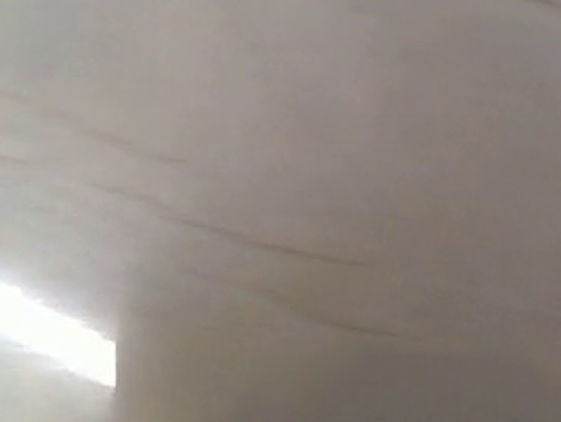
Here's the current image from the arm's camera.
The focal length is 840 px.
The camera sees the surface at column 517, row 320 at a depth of 83 mm.
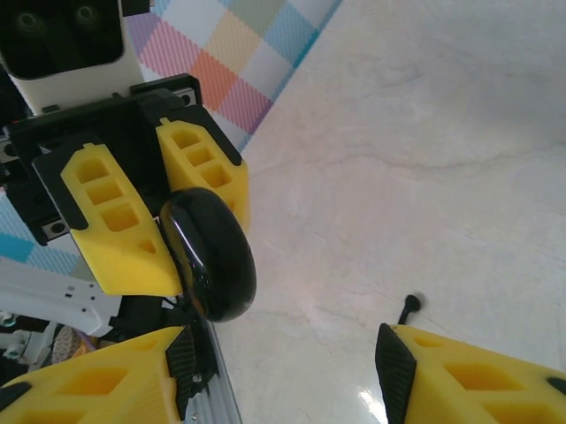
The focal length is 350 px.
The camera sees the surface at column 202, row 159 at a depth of 147 mm.
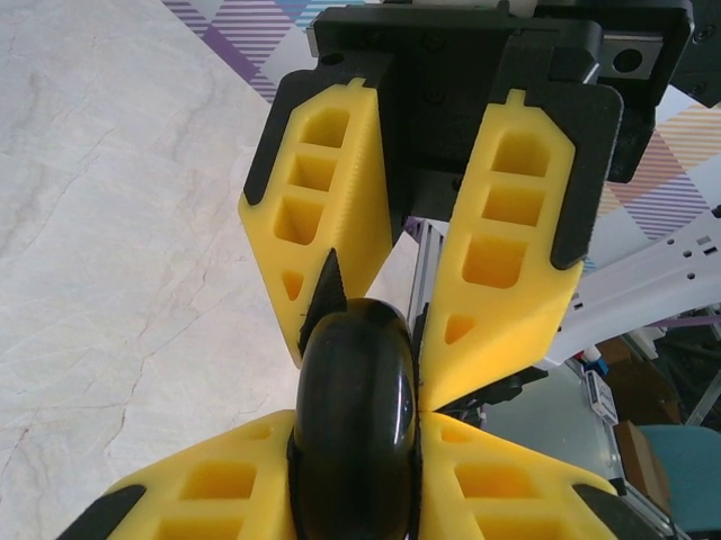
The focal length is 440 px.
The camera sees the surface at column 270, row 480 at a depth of 63 mm.
